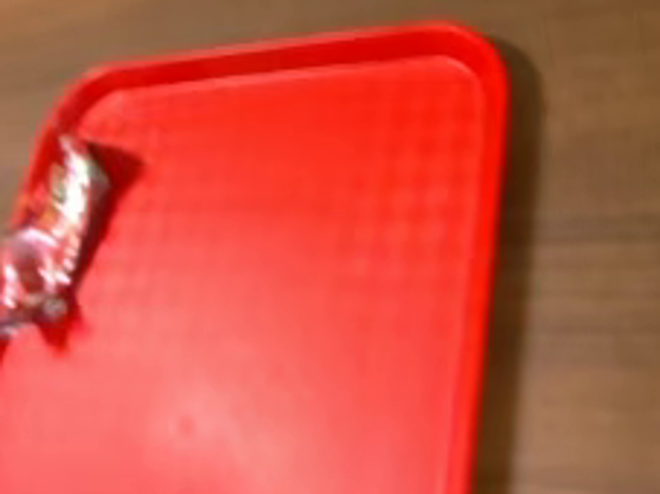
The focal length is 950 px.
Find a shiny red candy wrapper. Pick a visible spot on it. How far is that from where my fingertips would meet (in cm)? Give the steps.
Where the fingertips would meet: at (343, 474), depth ≈ 9.5 cm
Shiny red candy wrapper: at (47, 245), depth ≈ 53.4 cm
Ahead = object depth − fingertip depth = 53.4 − 9.5 = 43.9 cm
Right of the fingertips ≈ -16.9 cm
Down from the fingertips ≈ 3.1 cm
Distance = √(ahead² + right² + down²) = √(43.9² + (-16.9)² + 3.1²) = 47.1 cm
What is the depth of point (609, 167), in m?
0.41
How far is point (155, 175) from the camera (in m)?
0.54
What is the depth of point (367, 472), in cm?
40.0
